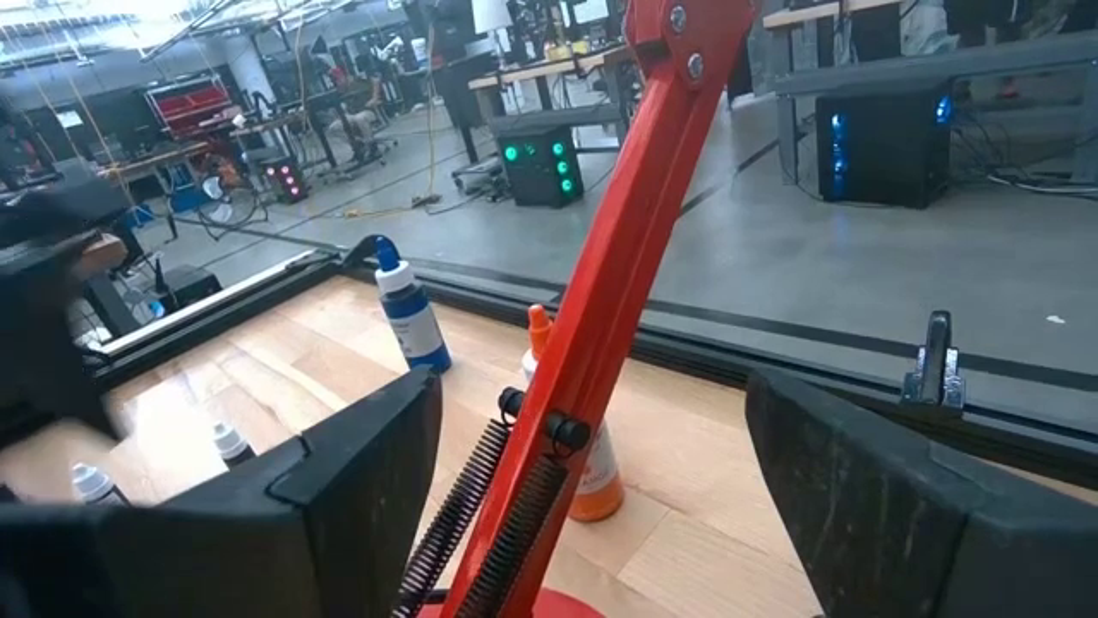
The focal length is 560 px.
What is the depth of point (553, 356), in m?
0.119
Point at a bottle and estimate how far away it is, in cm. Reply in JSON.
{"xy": [405, 302], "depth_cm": 42.9}
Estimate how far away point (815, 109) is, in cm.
262.4
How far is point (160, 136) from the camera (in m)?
3.698
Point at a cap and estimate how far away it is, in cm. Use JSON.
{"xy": [230, 443], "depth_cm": 38.4}
